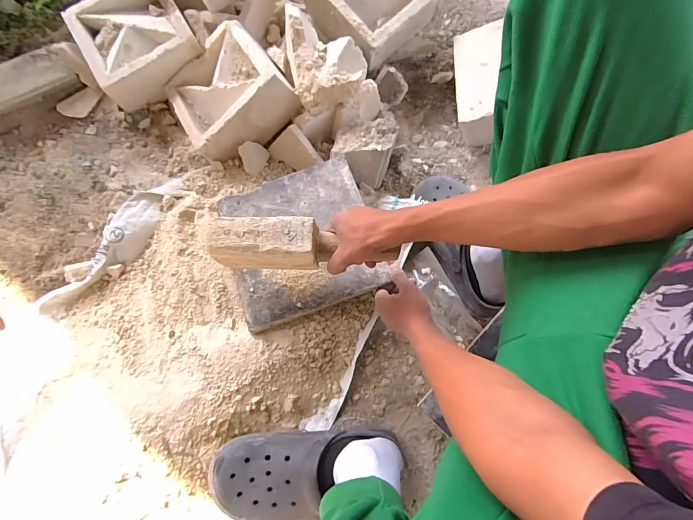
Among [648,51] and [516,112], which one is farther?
[516,112]

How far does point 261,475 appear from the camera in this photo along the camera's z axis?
501mm

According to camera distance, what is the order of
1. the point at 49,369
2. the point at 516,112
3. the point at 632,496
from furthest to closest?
the point at 49,369 → the point at 516,112 → the point at 632,496

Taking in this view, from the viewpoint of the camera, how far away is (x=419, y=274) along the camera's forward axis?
0.664 m

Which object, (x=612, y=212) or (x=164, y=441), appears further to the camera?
(x=164, y=441)

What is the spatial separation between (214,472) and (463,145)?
72.9 cm

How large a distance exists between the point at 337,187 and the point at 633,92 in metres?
0.421

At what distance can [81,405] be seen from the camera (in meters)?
0.575

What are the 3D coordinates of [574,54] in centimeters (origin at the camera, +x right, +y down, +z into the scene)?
(20.4, -18.4, 33.4)

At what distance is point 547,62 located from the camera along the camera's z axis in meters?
0.350

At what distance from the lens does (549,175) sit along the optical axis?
1.126 ft

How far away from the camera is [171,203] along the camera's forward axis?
68.9cm

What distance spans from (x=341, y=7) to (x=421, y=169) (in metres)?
0.338

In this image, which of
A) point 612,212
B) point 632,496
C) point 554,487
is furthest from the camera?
point 612,212

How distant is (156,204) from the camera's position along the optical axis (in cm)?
68.4

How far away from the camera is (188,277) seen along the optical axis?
0.610m

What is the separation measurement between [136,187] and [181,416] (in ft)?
1.412

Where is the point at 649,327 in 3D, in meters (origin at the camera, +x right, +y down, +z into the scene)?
(0.217, 0.048, 0.267)

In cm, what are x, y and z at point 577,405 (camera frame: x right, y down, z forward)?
(18.4, 11.6, 29.8)

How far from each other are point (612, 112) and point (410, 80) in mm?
557

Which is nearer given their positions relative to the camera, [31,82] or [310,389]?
[310,389]

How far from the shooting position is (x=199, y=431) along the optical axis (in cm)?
54.7

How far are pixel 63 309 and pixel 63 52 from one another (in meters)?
0.489
